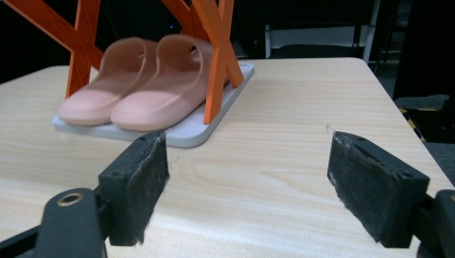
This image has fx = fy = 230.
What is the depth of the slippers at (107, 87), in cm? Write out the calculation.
Physical size ≈ 15.5 cm
Endpoints: (78, 124), (146, 41)
Size in pixels = √((146 - 78)² + (124 - 41)²) = 107 px
Depth = focal length × physical size / size in pixels = 230 × 15.5 / 107 = 33.3 cm
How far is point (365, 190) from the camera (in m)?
0.075
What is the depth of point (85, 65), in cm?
36.7
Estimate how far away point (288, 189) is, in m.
0.191
